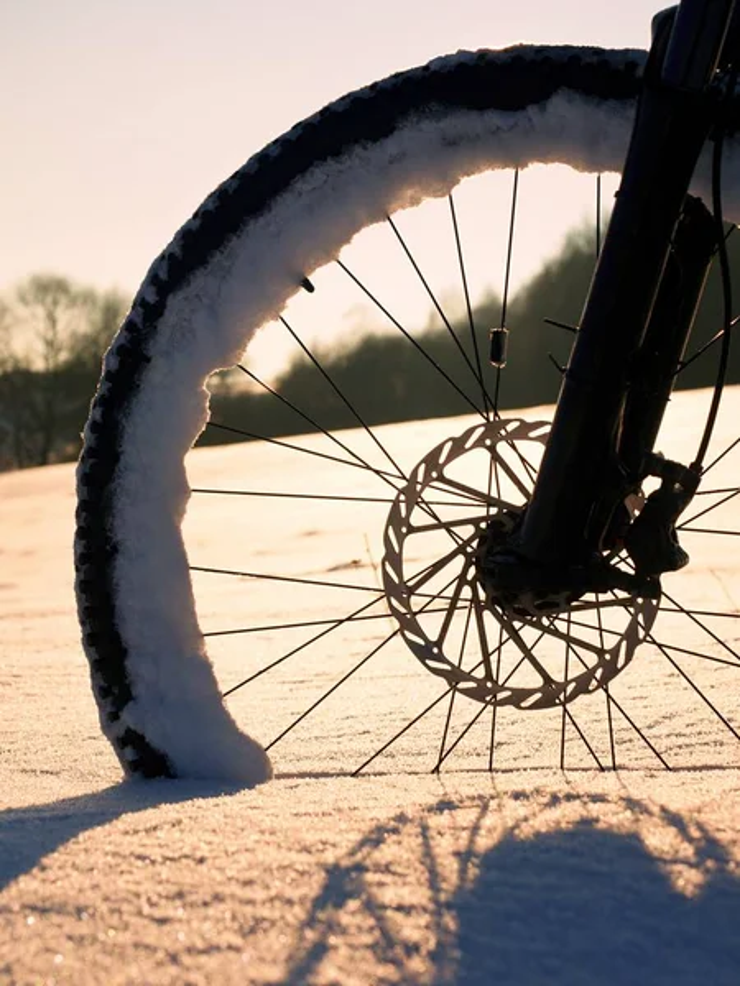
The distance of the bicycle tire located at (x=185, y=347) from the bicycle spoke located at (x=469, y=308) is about 19.9 cm.
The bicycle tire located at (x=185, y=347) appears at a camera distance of 105.7 cm.
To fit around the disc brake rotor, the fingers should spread 17.9 cm.
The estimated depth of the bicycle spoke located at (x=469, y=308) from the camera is 114.1 cm.
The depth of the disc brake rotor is 105.7 cm.
